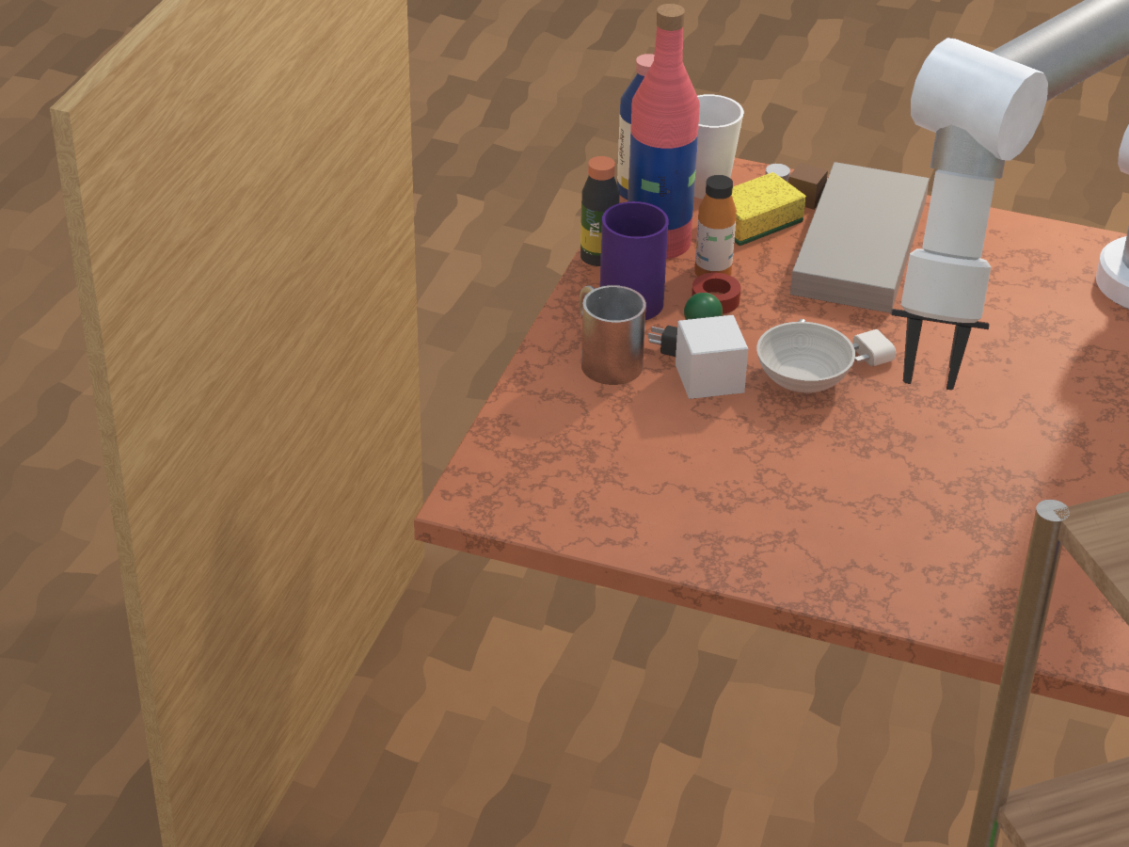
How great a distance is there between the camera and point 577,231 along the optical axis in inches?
157.48

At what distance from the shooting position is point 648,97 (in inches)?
93.53

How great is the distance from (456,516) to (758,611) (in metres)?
0.317

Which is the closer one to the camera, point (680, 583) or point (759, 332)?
point (680, 583)

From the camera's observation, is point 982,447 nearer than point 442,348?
Yes

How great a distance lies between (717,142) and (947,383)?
0.577 m

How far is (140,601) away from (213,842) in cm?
49.7

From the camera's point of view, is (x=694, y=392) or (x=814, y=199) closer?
(x=694, y=392)

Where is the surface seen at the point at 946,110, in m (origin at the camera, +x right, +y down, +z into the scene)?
(0.356, -0.292, 2.005)

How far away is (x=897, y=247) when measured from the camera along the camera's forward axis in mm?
2460

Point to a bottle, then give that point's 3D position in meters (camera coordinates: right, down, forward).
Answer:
(666, 133), at (0.113, -0.322, 2.385)

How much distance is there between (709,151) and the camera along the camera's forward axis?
2.541 metres

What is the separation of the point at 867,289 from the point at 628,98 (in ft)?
1.207

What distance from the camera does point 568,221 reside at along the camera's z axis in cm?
402.4

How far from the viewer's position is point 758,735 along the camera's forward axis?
9.909 feet

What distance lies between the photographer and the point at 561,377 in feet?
7.591

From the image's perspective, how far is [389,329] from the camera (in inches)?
114.76

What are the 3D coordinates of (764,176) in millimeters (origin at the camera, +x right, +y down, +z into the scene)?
(238, -295, 2564)

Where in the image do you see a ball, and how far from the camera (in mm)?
[703,307], 2355 mm
